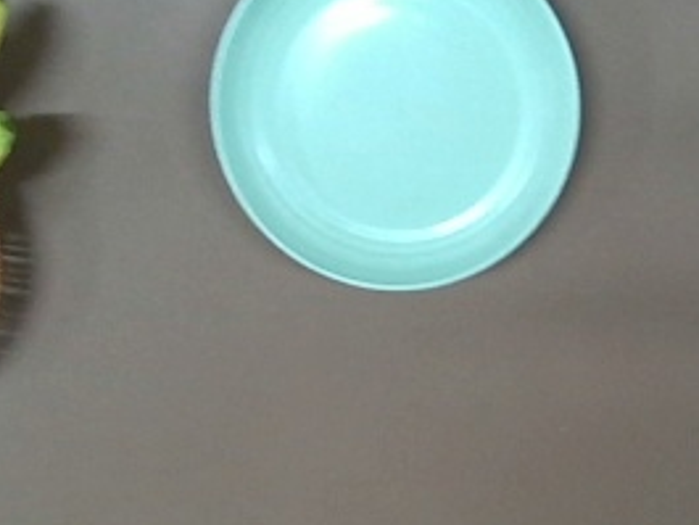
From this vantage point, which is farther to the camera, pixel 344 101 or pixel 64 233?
pixel 64 233

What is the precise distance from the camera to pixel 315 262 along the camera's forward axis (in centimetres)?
58.5

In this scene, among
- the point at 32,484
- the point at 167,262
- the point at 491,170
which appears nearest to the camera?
the point at 491,170

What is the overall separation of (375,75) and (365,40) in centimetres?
1.9

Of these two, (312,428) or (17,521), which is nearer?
(312,428)

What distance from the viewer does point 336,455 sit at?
2.090 feet

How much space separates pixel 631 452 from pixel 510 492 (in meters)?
0.079

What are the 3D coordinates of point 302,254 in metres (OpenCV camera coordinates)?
(-0.026, -0.004, 0.584)

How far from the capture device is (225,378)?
0.633 meters

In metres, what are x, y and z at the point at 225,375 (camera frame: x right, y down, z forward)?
(-0.074, 0.070, 0.633)

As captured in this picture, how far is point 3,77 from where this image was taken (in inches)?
23.73

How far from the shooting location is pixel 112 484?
26.06 inches

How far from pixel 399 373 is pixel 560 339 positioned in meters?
0.099

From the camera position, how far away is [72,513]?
67.1cm

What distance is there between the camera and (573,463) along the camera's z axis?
24.34 inches

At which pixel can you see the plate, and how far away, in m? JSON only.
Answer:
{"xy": [394, 104], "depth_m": 0.575}

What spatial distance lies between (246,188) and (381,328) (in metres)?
0.116

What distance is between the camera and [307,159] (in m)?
0.588
